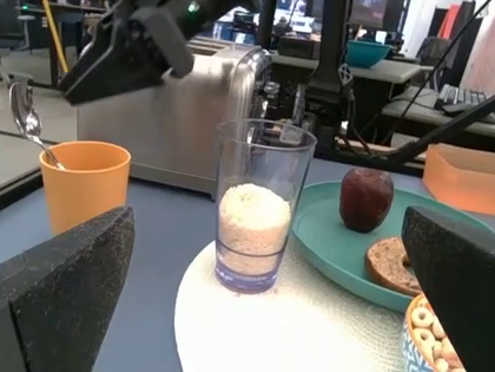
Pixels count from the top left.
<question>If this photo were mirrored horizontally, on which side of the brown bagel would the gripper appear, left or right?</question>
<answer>right</answer>
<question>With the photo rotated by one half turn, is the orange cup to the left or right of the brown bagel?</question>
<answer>right</answer>
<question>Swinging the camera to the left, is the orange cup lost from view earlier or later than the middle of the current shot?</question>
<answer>later</answer>
